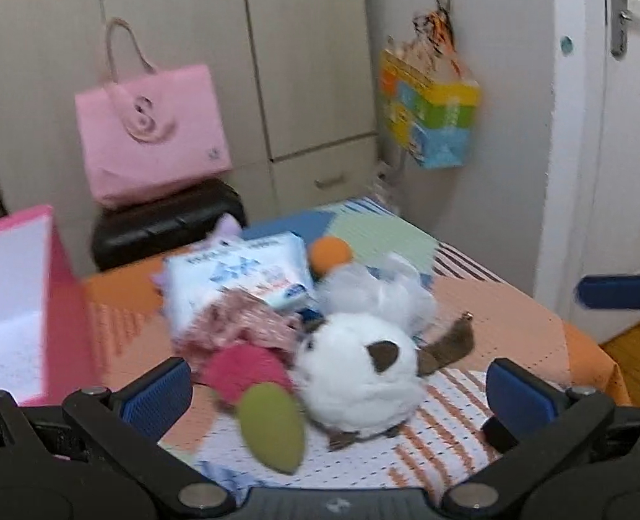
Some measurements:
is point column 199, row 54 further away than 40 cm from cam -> Yes.
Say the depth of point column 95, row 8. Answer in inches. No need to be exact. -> 33 in.
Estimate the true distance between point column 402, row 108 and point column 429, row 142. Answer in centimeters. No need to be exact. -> 13 cm.
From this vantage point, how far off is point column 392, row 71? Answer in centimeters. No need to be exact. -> 99 cm.
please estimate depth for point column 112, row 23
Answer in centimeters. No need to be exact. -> 87 cm.
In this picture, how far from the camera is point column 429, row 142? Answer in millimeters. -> 927 mm.
